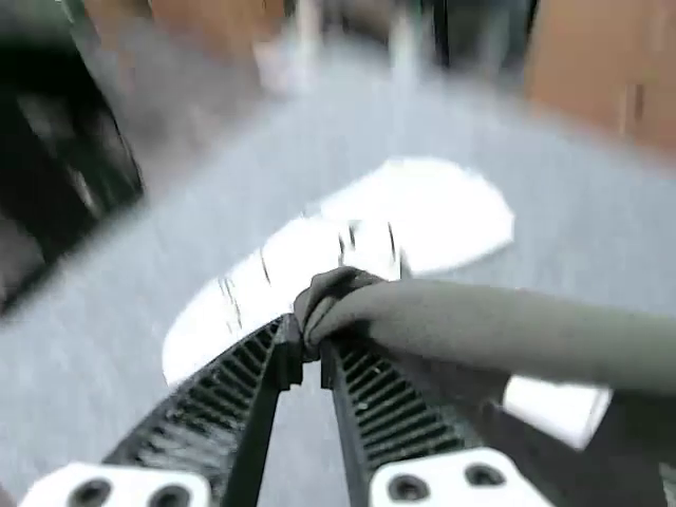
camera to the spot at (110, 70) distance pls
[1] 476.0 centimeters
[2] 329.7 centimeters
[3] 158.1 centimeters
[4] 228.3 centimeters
4
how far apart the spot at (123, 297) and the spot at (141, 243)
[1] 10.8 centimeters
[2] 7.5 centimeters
2
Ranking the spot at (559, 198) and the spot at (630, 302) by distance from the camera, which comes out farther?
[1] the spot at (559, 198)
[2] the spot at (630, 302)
1
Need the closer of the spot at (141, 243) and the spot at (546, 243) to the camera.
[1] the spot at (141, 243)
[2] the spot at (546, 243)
2
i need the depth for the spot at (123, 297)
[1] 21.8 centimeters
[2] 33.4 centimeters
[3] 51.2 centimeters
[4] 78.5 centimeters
3
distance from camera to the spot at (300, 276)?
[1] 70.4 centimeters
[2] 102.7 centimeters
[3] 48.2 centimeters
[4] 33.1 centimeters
3
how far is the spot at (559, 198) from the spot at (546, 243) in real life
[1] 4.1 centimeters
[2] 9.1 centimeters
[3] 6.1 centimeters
3
